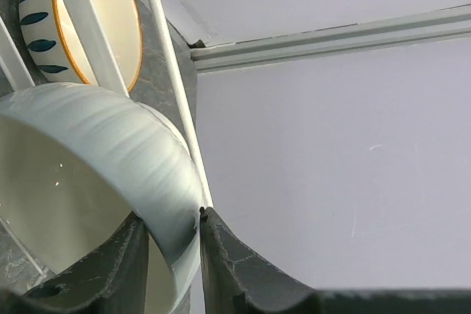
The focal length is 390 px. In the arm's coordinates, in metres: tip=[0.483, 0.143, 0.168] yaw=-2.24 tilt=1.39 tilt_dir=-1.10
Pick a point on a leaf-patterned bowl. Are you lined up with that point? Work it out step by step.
Leaf-patterned bowl: at (115, 8)
Where the gripper would land if it went straight down: (174, 218)
Offset right in the picture ≈ 0.104 m, after correcting for the viewing angle (in raw pixels, the point is left of the landing spot)
Offset up in the picture ≈ 0.188 m
Picture right, in the arm's axes = (cos(yaw), sin(yaw)) = (cos(-2.24), sin(-2.24)) = (-0.620, -0.784)
Picture up, in the arm's axes = (-sin(yaw), cos(yaw)) = (0.784, -0.620)
Move = offset right · picture right + offset up · picture up = 0.104 · (-0.620, -0.784) + 0.188 · (0.784, -0.620) = (0.083, -0.198) m
Goal = tip + move = (0.483, 0.143) + (0.083, -0.198) = (0.566, -0.055) m
Length of the move = √(0.083² + (-0.198)²) = 0.215 m
Lined up (within 0.02 m)? 0.215 ≥ 0.02, so no
